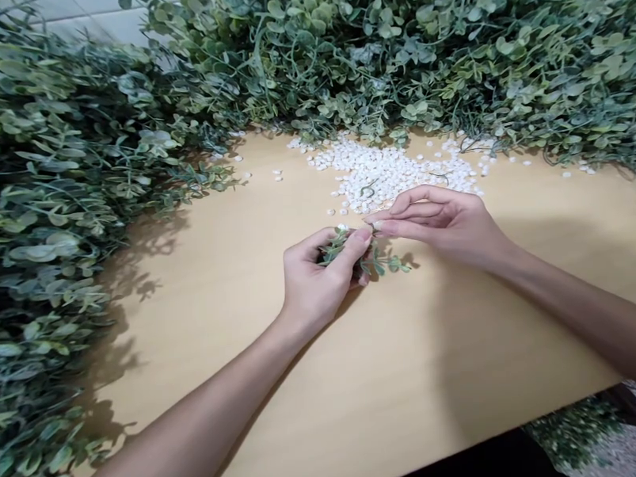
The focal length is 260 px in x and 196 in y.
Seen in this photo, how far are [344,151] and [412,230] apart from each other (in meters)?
0.203

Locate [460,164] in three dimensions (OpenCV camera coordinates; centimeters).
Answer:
(18.8, -12.9, 29.9)

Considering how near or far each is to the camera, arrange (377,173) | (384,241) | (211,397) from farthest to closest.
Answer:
(377,173)
(384,241)
(211,397)

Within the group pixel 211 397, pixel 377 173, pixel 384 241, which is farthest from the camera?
pixel 377 173

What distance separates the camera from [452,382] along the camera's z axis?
219 mm

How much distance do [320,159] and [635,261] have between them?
406 mm

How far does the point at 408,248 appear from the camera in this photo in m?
0.274

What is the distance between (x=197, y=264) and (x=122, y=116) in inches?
9.68

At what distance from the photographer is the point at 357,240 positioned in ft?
0.730

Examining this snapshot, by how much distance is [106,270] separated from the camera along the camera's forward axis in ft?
1.152

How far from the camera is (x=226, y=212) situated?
350mm

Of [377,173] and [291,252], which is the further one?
[377,173]

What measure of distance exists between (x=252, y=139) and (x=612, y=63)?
0.432m

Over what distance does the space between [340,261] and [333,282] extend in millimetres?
22

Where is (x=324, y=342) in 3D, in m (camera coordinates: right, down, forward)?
(0.009, 0.128, 0.255)

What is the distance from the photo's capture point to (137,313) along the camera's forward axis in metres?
0.320

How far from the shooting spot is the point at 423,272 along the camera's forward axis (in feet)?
0.857

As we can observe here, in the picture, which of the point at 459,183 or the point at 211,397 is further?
the point at 459,183

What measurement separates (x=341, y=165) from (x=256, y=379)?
0.999ft

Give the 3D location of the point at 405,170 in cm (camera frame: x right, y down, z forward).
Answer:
(11.4, -11.8, 31.1)

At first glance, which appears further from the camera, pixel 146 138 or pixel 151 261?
pixel 151 261

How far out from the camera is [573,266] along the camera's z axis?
23.1cm

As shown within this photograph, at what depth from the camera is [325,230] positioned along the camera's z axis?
0.238 metres
